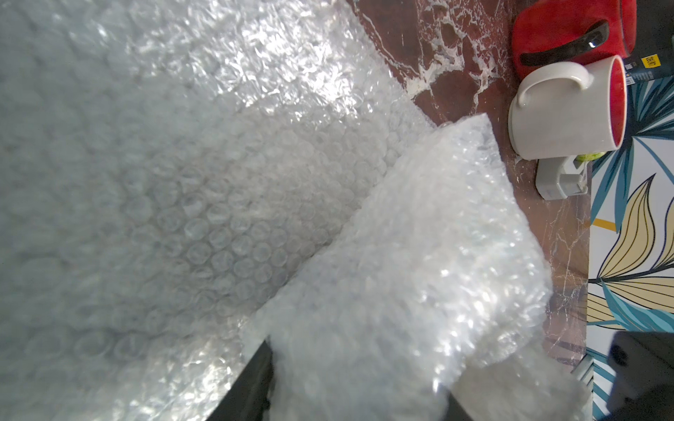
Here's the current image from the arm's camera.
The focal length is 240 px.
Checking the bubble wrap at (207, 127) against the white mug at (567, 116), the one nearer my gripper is the bubble wrap.
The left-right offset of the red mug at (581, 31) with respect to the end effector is 23.5 cm to the right.
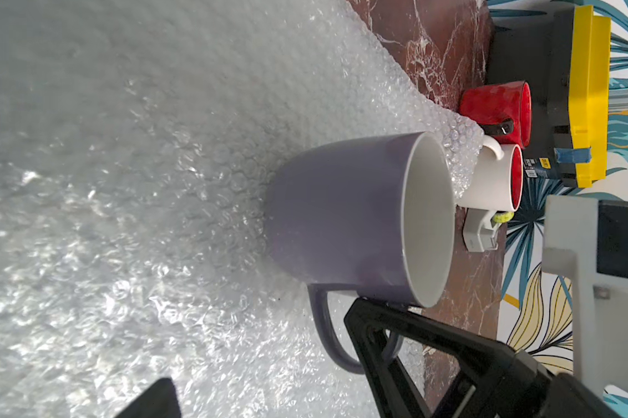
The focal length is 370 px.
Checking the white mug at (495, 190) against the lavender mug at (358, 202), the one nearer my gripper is the lavender mug.
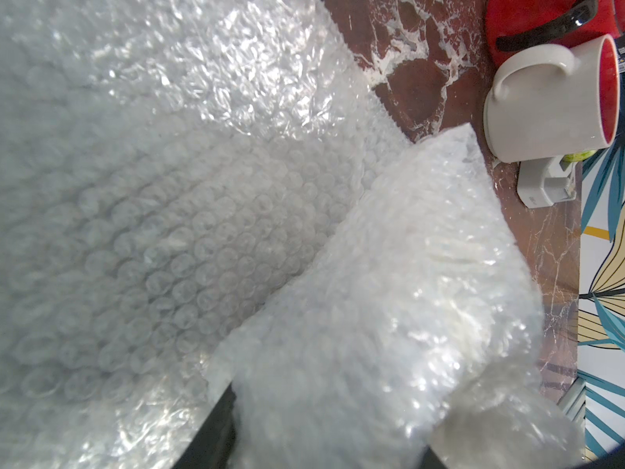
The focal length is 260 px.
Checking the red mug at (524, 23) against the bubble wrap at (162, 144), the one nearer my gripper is the bubble wrap.
